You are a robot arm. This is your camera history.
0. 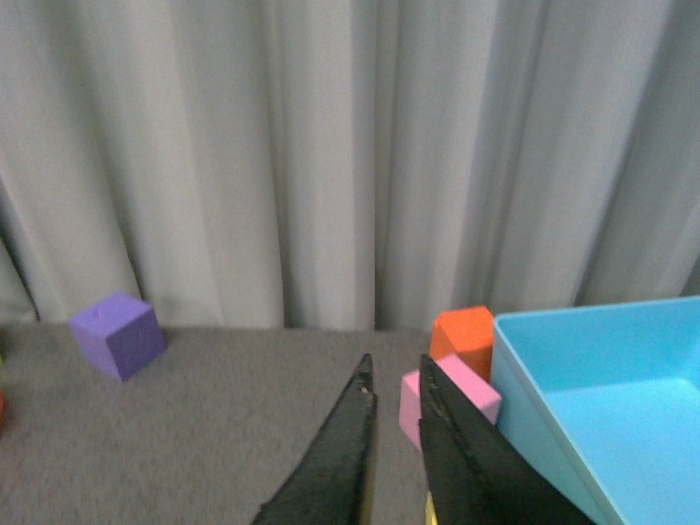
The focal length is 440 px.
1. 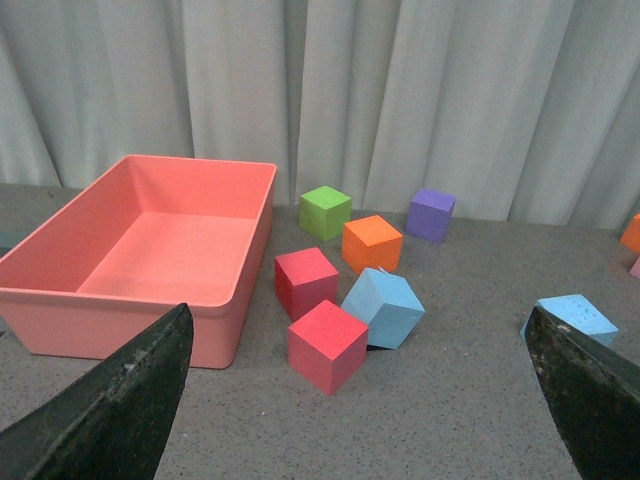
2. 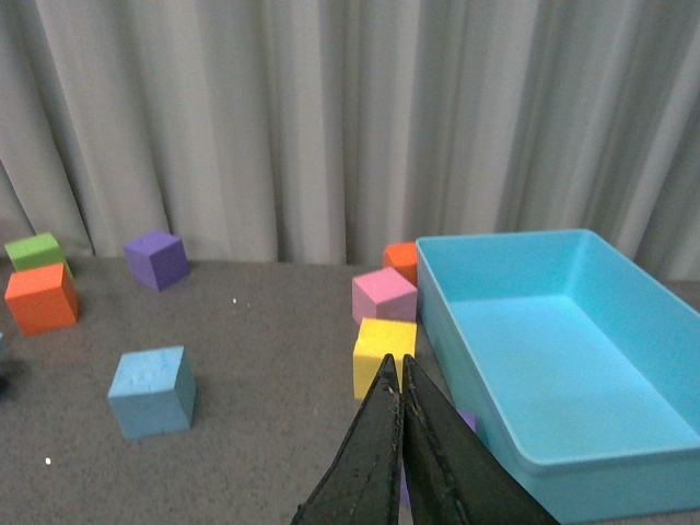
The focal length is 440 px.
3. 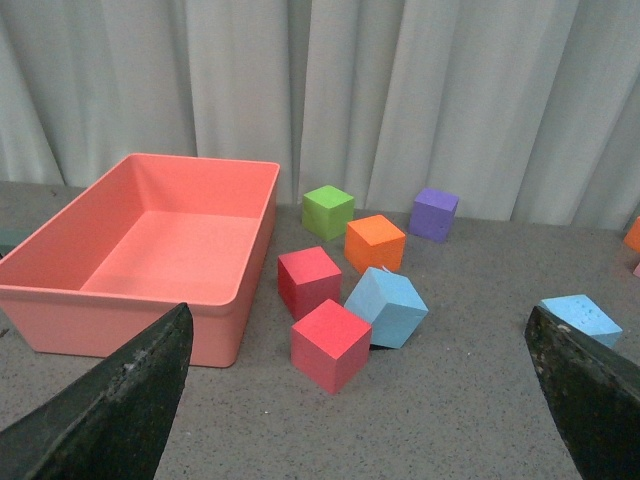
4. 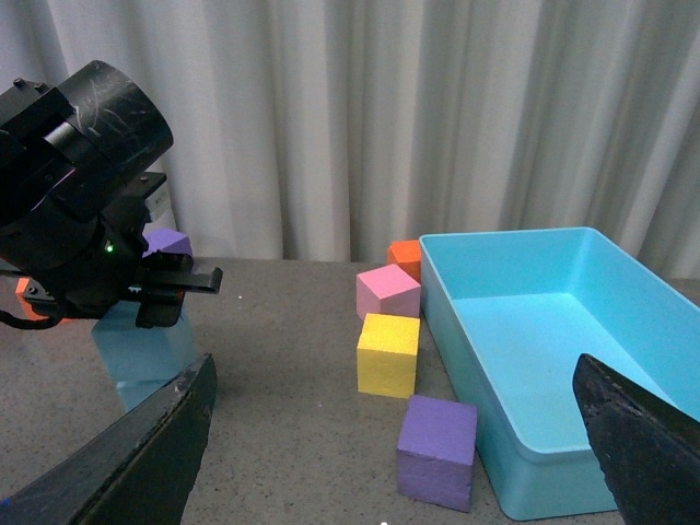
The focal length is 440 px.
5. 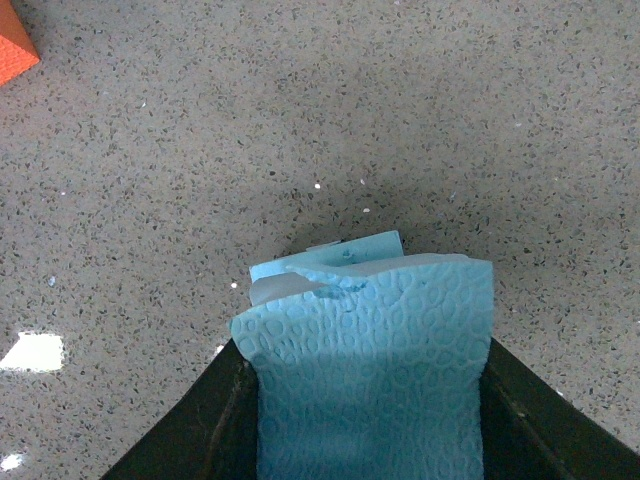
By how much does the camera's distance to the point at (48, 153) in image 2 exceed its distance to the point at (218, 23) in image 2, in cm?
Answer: around 10.2 centimeters
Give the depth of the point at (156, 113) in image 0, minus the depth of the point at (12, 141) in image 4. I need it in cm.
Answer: 18.5 centimeters
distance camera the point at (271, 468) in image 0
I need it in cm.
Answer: around 36.4 centimeters
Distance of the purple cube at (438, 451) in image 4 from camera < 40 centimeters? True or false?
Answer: true
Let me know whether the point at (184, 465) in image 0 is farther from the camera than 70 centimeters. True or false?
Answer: false
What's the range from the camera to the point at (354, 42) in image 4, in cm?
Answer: around 57.9 centimeters
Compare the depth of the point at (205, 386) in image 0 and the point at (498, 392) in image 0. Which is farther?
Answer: the point at (205, 386) in image 0
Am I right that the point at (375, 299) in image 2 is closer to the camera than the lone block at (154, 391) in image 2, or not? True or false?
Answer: false
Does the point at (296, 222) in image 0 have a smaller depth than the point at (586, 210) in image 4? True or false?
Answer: true
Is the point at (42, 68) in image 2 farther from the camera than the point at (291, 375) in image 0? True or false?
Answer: true
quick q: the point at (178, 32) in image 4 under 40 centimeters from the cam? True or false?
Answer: false
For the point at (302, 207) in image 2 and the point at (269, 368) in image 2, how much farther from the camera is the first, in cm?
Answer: around 17.5 centimeters
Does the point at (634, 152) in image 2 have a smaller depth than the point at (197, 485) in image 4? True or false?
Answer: false
